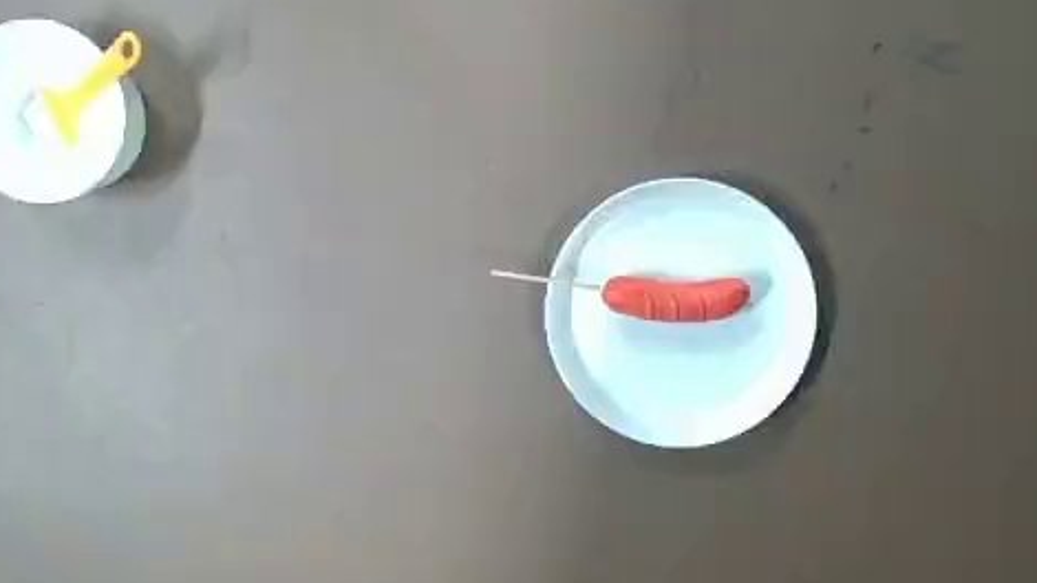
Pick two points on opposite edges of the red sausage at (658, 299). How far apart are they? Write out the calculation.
Real size ≈ 9.6 cm
Edge pixels: (603, 298), (746, 301)
Size in pixels = sqrt((746 - 603)^2 + (301 - 298)^2) = 143 px
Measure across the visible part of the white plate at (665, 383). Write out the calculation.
Real size ≈ 18.4 cm
Edge pixels: (680, 179), (680, 447)
Size in pixels = 447 - 179 = 268 px
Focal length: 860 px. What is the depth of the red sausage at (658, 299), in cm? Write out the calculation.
Depth = focal length * real size / size in pixels = 860 * 9.6 / 143 = 57.7 cm
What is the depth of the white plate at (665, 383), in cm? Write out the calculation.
Depth = focal length * real size / size in pixels = 860 * 18.4 / 268 = 59.0 cm
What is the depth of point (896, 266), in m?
0.590
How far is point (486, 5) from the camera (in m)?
0.582
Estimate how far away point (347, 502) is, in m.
0.623
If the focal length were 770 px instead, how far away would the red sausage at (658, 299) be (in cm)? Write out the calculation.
Depth = focal length * real size / size in pixels = 770 * 9.6 / 143 = 51.7 cm
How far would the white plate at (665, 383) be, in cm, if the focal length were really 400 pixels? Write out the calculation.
Depth = focal length * real size / size in pixels = 400 * 18.4 / 268 = 27.5 cm
